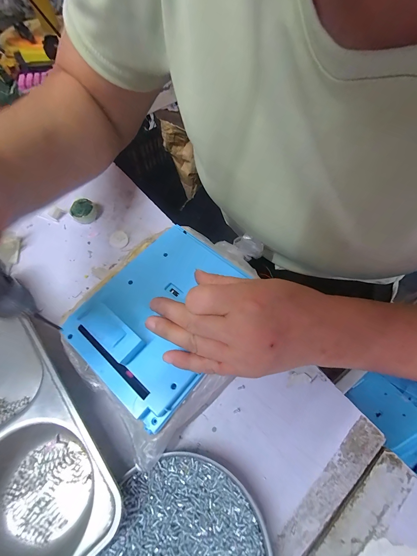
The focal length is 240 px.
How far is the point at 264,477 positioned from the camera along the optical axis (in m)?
0.211

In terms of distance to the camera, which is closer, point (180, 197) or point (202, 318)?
point (202, 318)

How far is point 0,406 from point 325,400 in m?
0.315

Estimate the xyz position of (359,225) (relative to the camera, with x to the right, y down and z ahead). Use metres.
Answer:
(0.117, -0.040, 0.187)

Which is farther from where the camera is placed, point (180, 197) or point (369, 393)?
point (180, 197)

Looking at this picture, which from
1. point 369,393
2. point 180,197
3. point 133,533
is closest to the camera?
point 133,533

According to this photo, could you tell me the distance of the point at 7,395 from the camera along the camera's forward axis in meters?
0.237

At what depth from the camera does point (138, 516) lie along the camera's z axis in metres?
0.190

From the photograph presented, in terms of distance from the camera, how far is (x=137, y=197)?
355 millimetres

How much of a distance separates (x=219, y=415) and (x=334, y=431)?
4.30 inches

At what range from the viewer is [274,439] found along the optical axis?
8.84 inches

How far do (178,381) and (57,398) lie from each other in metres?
0.106

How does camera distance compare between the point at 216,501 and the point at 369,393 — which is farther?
the point at 369,393

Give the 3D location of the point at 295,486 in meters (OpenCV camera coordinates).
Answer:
(0.076, 0.182, 0.211)

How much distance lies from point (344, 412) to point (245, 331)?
0.531 feet

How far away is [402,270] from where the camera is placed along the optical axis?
0.212m

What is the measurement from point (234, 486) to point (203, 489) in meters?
0.026

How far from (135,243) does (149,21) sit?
0.691 feet

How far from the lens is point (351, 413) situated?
0.237 m

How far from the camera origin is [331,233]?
203 mm

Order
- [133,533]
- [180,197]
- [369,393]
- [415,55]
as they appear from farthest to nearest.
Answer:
[180,197]
[369,393]
[133,533]
[415,55]

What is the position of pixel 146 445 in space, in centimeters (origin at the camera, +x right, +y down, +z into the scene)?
(-5.0, 13.4, 19.4)

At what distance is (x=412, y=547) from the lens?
0.188 m
